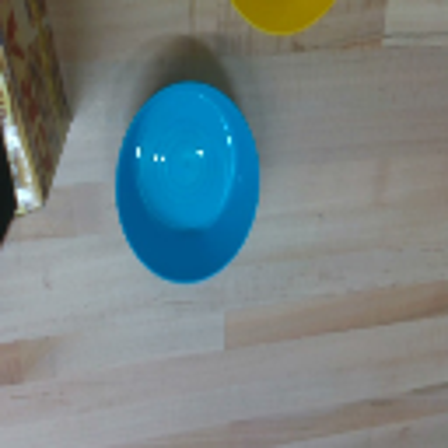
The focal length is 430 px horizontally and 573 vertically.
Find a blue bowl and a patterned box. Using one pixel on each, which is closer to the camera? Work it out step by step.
Blue bowl: at (187, 183), depth ≈ 40.7 cm
Patterned box: at (33, 96), depth ≈ 27.6 cm
Depths: 27.6 < 40.7
Answer: patterned box
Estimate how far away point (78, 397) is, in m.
0.453
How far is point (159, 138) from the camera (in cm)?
39.3
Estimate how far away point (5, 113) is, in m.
0.237
